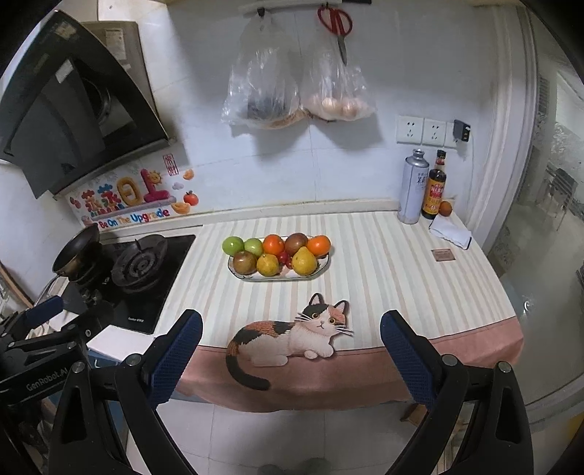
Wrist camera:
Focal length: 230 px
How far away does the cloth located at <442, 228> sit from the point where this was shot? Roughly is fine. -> Roughly 62 cm.
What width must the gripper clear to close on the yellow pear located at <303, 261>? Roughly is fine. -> Roughly 6 cm.
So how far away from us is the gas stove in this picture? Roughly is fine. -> Roughly 63 cm.
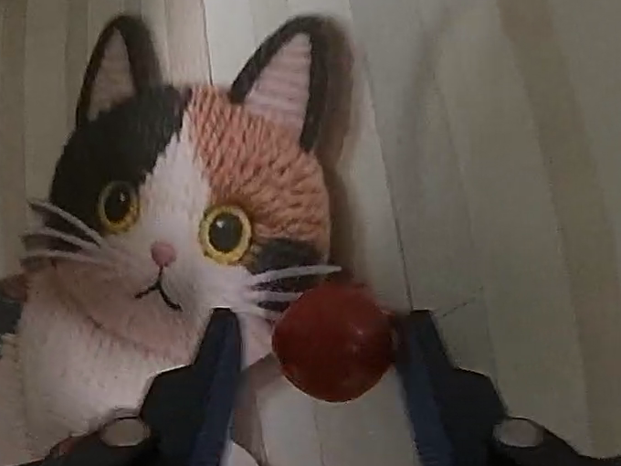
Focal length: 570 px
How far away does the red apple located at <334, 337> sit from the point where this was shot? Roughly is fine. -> Roughly 12 cm.
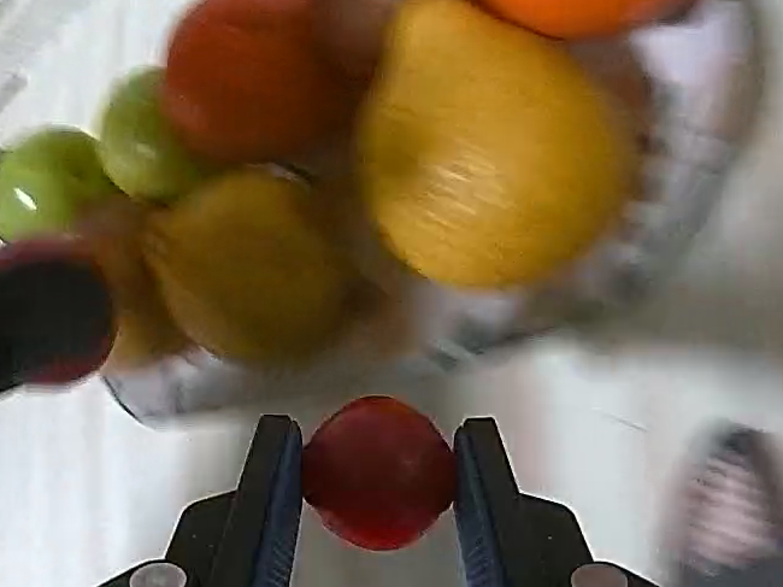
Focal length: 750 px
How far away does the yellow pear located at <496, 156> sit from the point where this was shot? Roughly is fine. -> Roughly 15 cm.
